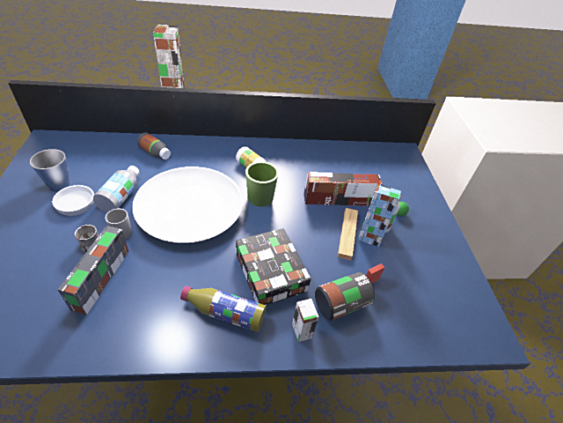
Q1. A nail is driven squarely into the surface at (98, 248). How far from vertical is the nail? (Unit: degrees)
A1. 0

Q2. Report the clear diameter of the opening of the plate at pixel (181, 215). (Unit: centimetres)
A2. 26.7

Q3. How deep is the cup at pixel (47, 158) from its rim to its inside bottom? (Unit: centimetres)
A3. 8.8

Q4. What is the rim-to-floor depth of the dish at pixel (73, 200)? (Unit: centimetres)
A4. 1.6

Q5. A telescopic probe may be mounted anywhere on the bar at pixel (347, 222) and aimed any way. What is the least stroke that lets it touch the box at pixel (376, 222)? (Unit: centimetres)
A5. 1.2

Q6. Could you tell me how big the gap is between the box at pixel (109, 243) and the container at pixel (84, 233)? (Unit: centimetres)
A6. 3.3

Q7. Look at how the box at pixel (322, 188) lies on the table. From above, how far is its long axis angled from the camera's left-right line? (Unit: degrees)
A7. 3

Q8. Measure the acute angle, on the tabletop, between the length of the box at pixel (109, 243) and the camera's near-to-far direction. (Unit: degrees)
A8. 8

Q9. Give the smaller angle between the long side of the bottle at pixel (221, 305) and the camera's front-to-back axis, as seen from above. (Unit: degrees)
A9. 78

